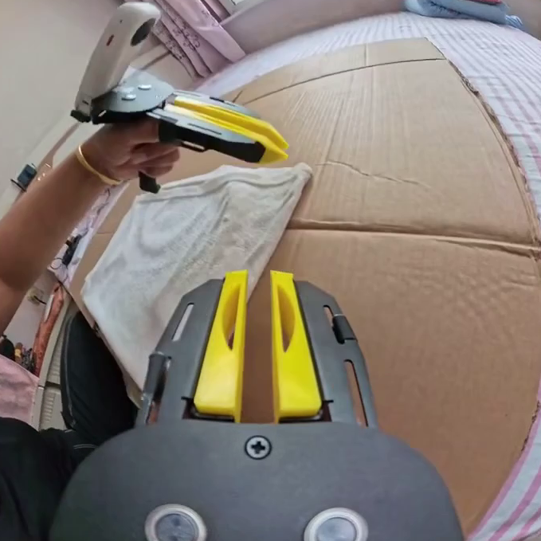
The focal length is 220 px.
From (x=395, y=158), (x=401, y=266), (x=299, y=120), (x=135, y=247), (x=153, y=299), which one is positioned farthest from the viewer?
(x=135, y=247)

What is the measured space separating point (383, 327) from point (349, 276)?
0.184ft

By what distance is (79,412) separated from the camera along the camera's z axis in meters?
0.419

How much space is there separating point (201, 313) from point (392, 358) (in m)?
0.147

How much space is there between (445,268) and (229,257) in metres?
0.228

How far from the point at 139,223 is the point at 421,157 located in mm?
572

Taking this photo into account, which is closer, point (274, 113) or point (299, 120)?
point (299, 120)

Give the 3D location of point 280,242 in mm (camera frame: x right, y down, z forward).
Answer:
(11, -32, 255)

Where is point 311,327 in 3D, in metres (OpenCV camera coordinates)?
(0.016, 0.022, 0.084)

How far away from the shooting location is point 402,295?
6.51 inches

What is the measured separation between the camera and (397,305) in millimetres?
165

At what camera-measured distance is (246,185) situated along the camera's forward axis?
12.29 inches

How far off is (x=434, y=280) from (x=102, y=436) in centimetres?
80.3

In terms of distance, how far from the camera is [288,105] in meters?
0.439

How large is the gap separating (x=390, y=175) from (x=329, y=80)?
41.6cm

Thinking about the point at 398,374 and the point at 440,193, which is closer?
the point at 398,374

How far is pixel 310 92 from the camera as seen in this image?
0.426 metres

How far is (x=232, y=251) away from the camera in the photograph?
27.0 cm

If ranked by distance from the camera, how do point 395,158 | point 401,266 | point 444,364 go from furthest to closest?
point 395,158
point 401,266
point 444,364

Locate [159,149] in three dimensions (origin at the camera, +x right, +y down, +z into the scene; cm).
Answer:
(-10.2, -11.4, 17.5)

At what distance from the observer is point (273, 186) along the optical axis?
297 millimetres

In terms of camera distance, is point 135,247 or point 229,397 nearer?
point 229,397

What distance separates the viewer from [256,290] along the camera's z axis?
0.240 m
